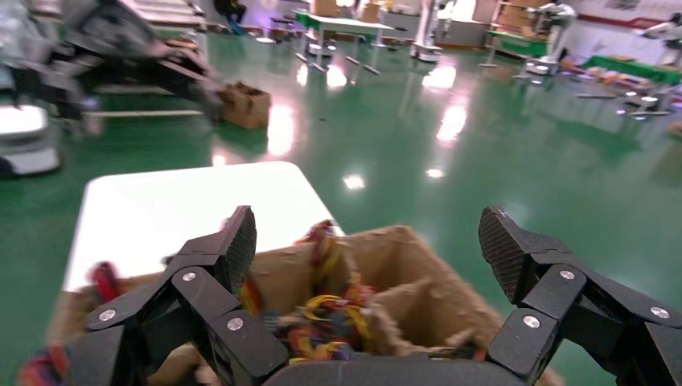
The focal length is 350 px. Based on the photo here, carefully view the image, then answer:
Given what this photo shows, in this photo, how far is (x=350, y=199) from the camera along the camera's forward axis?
2.176m

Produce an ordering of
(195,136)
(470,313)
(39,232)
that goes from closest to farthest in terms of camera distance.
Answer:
1. (470,313)
2. (39,232)
3. (195,136)

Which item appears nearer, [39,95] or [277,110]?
[39,95]

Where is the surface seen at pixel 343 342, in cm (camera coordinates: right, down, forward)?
(0.0, 13.9, 33.5)

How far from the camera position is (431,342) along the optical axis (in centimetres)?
42.9

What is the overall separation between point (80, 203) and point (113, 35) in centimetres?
186.2

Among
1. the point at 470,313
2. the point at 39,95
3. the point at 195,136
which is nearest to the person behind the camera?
the point at 39,95

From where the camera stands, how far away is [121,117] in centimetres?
275.5

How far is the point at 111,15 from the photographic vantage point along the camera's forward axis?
318mm

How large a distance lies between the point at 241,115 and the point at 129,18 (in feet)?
8.876

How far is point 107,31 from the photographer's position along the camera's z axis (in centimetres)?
30.7

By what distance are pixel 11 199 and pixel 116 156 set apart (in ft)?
1.980

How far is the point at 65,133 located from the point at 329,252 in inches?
108.47

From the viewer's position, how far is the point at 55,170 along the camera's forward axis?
1980 millimetres

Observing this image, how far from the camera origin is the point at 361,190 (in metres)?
2.273

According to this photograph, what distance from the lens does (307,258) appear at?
0.428m

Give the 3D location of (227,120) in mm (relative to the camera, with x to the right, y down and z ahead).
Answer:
(-992, -655, 2993)

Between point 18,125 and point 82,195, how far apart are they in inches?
17.46

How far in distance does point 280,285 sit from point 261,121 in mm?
2760

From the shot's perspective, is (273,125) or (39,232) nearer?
(39,232)

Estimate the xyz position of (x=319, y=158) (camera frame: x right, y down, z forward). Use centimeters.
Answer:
(-17.2, -27.8, 257.0)

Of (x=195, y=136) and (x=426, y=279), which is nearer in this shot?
(x=426, y=279)

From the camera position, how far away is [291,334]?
330 millimetres
